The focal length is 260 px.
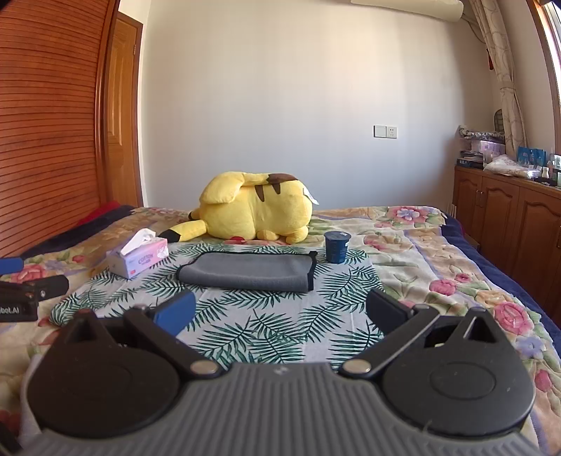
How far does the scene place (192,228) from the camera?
77.7cm

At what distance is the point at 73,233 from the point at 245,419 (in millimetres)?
974

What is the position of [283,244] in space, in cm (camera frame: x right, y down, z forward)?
(0.5, 4.6, 80.9)

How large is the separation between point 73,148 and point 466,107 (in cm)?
234.7

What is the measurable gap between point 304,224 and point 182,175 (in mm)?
1391

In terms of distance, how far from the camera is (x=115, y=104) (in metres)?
1.438

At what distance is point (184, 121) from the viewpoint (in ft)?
5.665

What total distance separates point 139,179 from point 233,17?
147.5 centimetres

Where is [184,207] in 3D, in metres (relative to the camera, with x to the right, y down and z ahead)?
(-0.763, -0.172, 1.939)

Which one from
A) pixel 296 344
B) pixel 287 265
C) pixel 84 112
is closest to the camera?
pixel 296 344

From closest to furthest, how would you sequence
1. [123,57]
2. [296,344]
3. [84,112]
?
[296,344] → [84,112] → [123,57]

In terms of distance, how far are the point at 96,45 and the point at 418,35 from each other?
2.008m

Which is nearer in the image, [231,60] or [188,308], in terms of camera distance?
[188,308]

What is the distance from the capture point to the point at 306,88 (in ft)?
5.125

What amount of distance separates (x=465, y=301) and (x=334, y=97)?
1.530 meters

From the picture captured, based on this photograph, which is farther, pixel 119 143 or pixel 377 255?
pixel 119 143

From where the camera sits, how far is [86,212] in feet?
2.744

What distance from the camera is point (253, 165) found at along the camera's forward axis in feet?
5.815

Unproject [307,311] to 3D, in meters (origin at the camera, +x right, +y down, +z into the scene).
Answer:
(0.043, 0.140, 0.427)

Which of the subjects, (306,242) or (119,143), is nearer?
(306,242)

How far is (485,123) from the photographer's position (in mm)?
1400

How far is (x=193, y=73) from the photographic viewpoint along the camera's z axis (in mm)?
1602

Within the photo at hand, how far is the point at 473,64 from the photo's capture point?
1271mm
